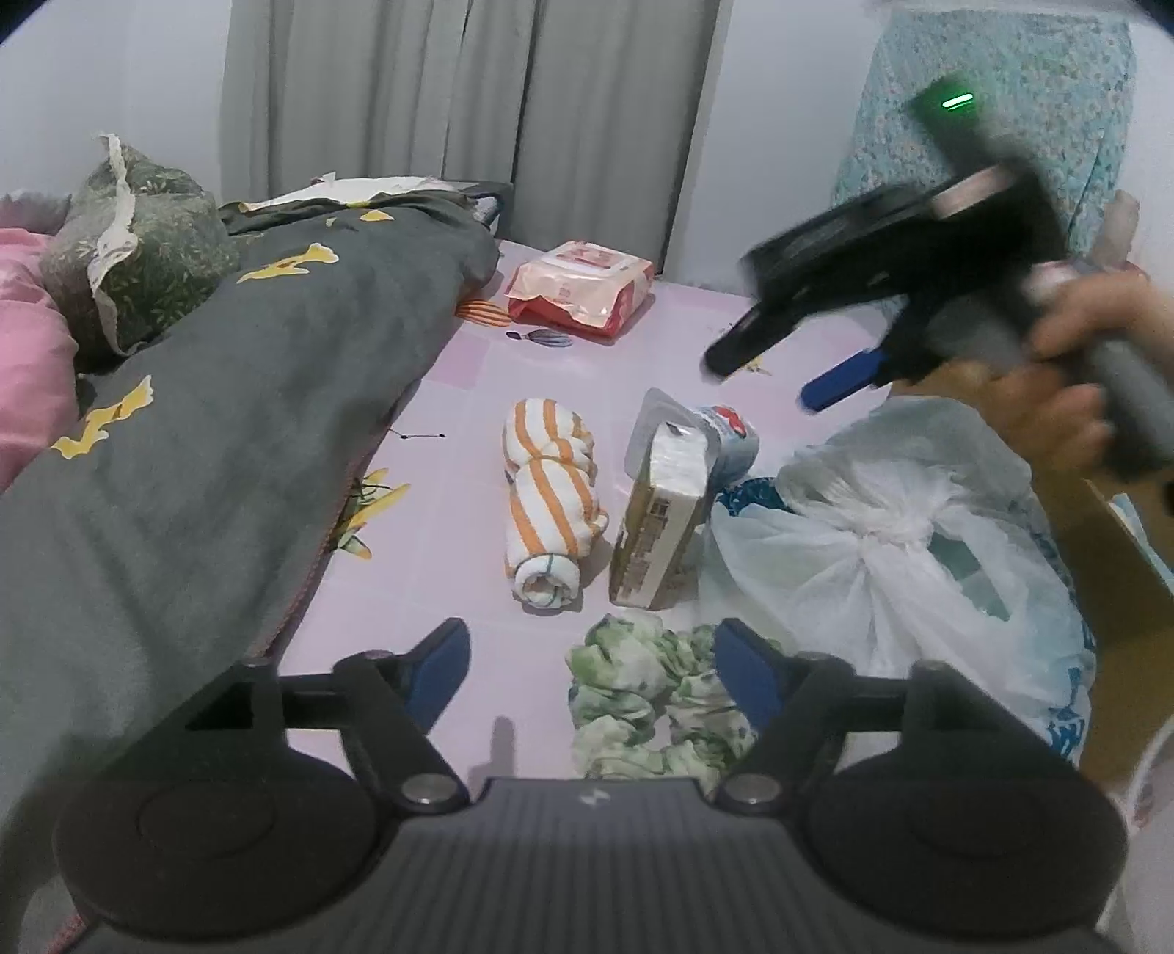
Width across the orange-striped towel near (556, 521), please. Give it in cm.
4.2 cm
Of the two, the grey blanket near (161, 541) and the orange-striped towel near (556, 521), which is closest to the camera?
The grey blanket
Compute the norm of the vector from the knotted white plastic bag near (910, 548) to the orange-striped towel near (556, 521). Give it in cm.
15.6 cm
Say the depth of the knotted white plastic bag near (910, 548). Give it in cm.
19.7 cm
